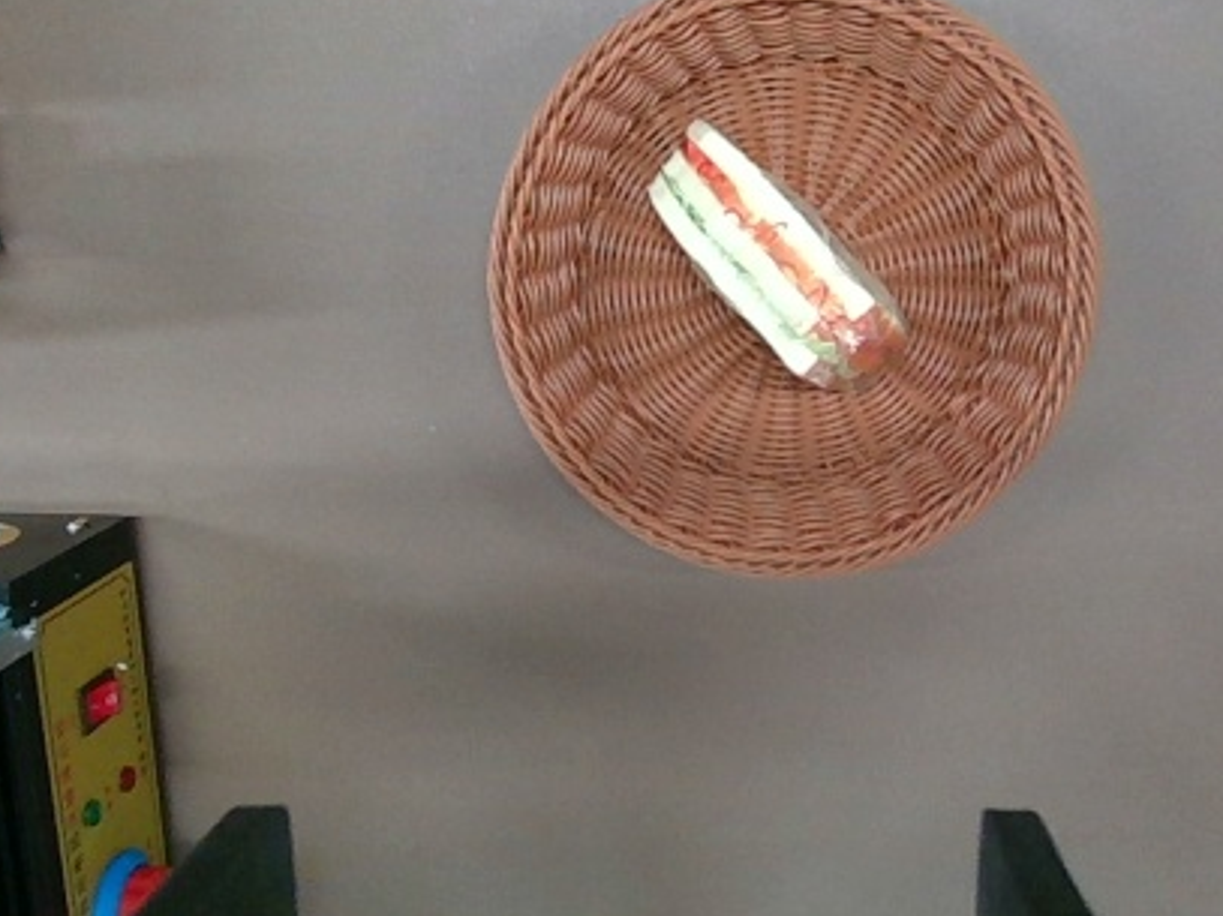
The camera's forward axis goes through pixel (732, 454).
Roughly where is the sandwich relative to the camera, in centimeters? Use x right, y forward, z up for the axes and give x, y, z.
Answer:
(2.1, 50.9, 8.5)
